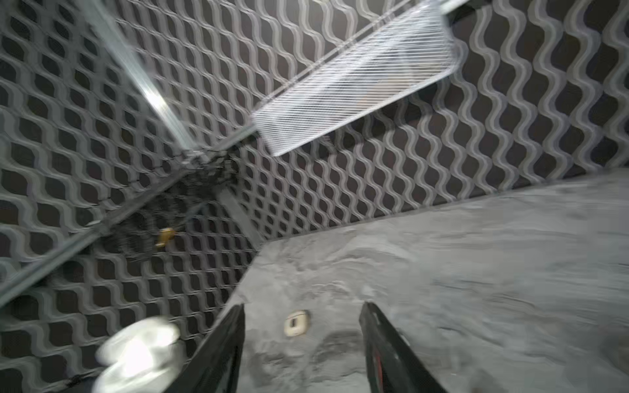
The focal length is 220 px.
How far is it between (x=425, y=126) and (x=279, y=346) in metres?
0.576

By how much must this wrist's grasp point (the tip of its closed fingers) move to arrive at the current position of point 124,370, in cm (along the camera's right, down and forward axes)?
(-12.3, 6.7, 5.8)

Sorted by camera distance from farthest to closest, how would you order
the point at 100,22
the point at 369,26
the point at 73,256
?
the point at 100,22 > the point at 73,256 > the point at 369,26

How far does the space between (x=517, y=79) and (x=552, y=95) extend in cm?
6.9

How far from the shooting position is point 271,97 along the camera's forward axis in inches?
24.24

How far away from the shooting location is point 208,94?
2.249ft

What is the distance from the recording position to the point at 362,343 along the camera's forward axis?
397 mm

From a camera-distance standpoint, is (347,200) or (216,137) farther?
(216,137)

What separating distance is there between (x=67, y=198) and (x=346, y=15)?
2.433 feet

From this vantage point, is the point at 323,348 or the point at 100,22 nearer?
the point at 323,348

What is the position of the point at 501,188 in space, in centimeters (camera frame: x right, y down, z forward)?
(47.7, -0.5, 52.5)

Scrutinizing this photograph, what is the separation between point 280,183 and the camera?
76.9 cm

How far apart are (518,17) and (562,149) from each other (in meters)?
0.266

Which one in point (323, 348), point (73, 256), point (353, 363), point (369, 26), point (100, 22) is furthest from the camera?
point (100, 22)

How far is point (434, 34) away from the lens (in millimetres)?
333

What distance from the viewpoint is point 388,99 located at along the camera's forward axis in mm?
390

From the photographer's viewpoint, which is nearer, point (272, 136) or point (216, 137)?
point (272, 136)

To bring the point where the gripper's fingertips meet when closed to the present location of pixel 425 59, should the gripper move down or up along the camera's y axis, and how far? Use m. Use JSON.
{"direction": "up", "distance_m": 0.247}

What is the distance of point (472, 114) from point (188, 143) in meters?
0.838

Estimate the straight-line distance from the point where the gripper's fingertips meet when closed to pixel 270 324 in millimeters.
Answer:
523

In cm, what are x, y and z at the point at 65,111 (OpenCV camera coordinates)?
(-58.9, -18.5, 54.2)

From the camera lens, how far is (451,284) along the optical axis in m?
0.397

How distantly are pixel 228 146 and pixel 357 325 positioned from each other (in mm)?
592

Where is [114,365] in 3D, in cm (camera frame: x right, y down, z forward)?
(-13.3, 11.6, 15.5)

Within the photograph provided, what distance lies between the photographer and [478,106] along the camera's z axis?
18.43 inches

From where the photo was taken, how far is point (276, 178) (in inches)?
30.07

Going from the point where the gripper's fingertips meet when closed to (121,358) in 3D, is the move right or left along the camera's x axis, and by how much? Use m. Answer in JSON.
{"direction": "left", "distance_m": 0.128}
